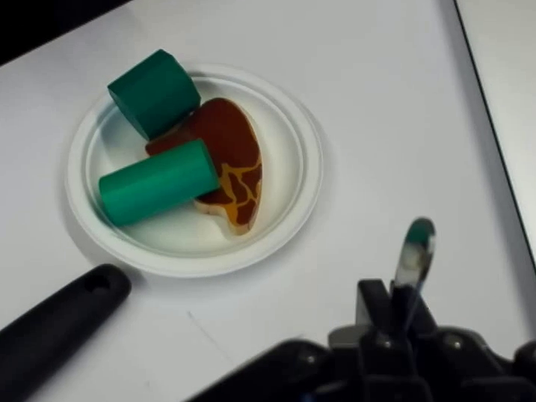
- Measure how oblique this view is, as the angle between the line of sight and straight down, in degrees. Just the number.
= 30
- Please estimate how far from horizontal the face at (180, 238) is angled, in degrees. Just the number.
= 4
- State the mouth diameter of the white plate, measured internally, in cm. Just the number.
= 13.6
